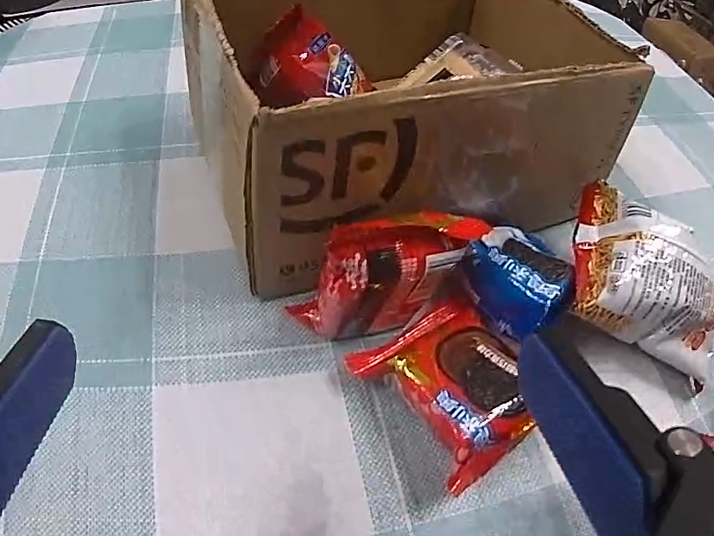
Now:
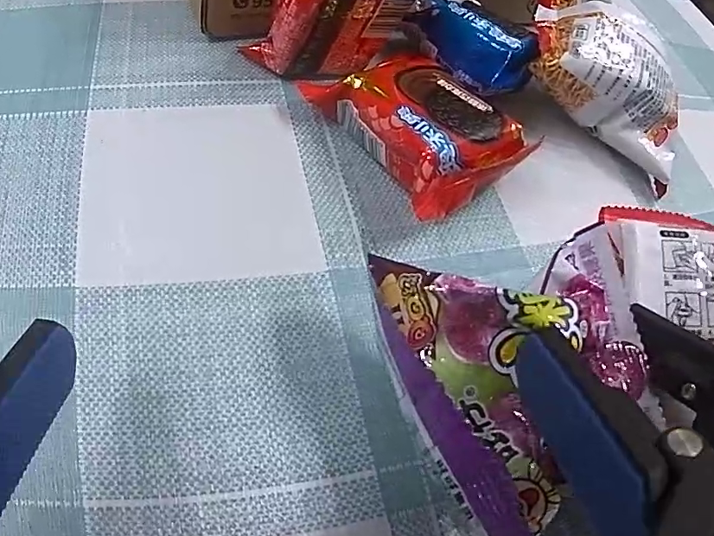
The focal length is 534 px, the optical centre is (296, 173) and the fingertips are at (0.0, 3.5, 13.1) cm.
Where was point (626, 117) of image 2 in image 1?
[664, 331]
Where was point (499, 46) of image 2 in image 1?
[537, 297]
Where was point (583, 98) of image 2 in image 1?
[621, 325]
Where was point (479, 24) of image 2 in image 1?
[518, 274]
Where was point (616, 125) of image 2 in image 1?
[655, 339]
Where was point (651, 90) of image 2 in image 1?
[688, 304]
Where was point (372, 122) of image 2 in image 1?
[414, 403]
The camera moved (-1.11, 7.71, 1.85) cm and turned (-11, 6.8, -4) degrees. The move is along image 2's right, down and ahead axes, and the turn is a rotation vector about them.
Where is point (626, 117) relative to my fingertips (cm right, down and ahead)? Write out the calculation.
Match in image 1: (664, 331)
Lens distortion: too large to triangulate
Depth by eye: about 23.2 cm
Right of the camera: about 16.7 cm
Down from the camera: about -2.9 cm
Offset = (right, down, depth) - fingertips = (16.7, -2.9, 23.2) - (0.0, 3.5, 13.1) = (16.7, -6.4, 10.1) cm
If I closed now, would that point be between the fingertips? no
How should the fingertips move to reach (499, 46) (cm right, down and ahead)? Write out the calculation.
Match in image 1: (537, 297)
Lens distortion: too large to triangulate
Depth by eye: about 22.4 cm
Right of the camera: about 9.2 cm
Down from the camera: about -5.7 cm
Offset = (right, down, depth) - fingertips = (9.2, -5.7, 22.4) - (0.0, 3.5, 13.1) = (9.2, -9.2, 9.3) cm
If I closed now, would that point be between the fingertips? no
